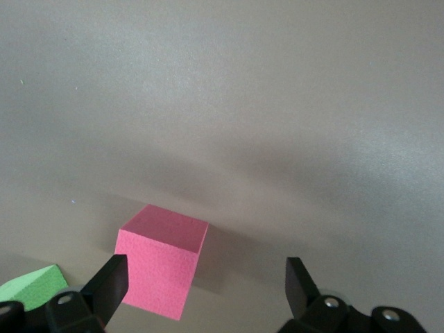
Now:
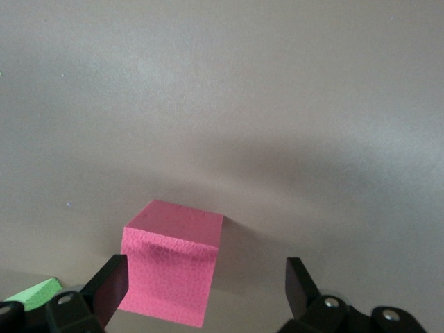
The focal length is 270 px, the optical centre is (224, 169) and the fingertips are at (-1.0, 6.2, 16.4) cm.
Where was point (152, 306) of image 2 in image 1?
[138, 298]
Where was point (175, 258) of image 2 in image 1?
[161, 259]
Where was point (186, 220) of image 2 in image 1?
[174, 226]
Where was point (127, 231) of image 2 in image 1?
[121, 233]
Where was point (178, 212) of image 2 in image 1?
[168, 218]
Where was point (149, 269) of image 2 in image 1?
[138, 267]
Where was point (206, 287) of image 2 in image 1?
[185, 286]
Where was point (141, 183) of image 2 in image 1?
[139, 188]
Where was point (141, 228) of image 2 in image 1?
[134, 231]
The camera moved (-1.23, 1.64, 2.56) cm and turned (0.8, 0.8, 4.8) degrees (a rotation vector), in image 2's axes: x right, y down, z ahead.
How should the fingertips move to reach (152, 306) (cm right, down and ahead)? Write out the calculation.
In image 1: (138, 298)
Lens distortion: small
Corrected for the turn = (138, 298) rotated by (-0.8, -0.8, -4.8) degrees = (145, 310)
Shift in x = 145 - 152 = -7 px, too small to triangulate
Depth: about 17.4 cm
Right of the camera = (x - centre x) * depth / focal length = (152 - 224) * 17.4 / 270 = -4.6 cm
Down from the camera = (y - centre y) * depth / focal length = (306 - 169) * 17.4 / 270 = 8.8 cm
Offset = (right, down, depth) - fingertips = (-4.6, 8.8, 17.4) - (-1.0, 6.2, 16.4) = (-3.6, 2.6, 1.0) cm
Is that point where the fingertips would close? no
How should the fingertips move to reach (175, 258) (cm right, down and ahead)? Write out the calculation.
In image 1: (161, 259)
Lens distortion: small
Corrected for the turn = (161, 259) rotated by (-0.8, -0.8, -4.8) degrees = (165, 269)
Shift in y = 269 - 258 = 11 px
Pixels from centre = 269 - 169 = 100 px
Depth = (focal length * move down - pixels from centre * move ahead) / shift = (270 * 1.64 - 100 * 2.56) / 11 = (442.8 - 256) / 11 = 186.8 / 11 = 17.0 cm
Right of the camera = (x - centre x) * depth / focal length = (175 - 224) * 17.0 / 270 = -3.1 cm
Down from the camera = (y - centre y) * depth / focal length = (258 - 169) * 17.0 / 270 = 5.6 cm
Offset = (right, down, depth) - fingertips = (-3.1, 5.6, 17.0) - (-1.0, 6.2, 16.4) = (-2.1, -0.6, 0.6) cm
Is that point where the fingertips would close? maybe
